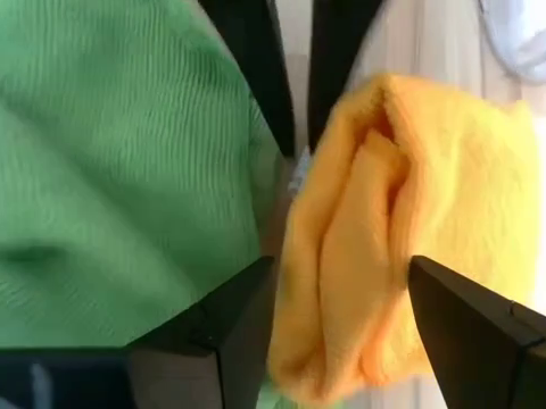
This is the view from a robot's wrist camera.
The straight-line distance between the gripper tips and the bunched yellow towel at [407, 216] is 2.3 centimetres.
